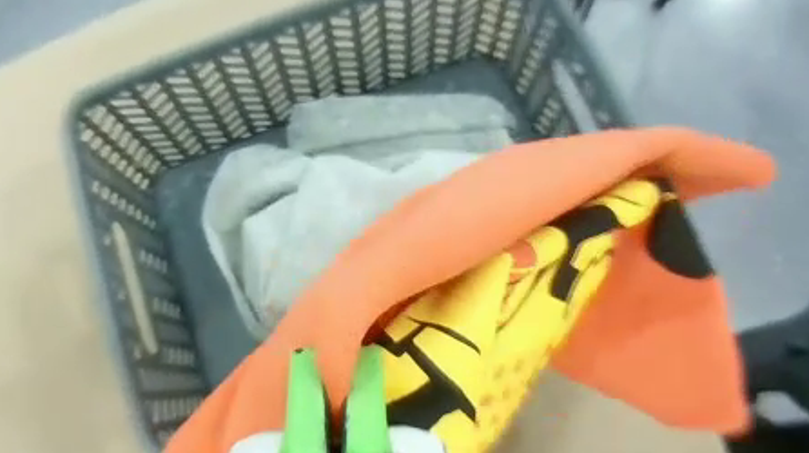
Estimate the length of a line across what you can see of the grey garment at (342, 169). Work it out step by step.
True size: about 18.4 cm
Endpoints: (220, 265), (437, 96)
Size in the image = sqrt((437 - 220)^2 + (265 - 96)^2) = 275 px
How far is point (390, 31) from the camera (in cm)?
41.3
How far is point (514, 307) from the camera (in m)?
0.180
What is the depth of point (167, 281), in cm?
43.8
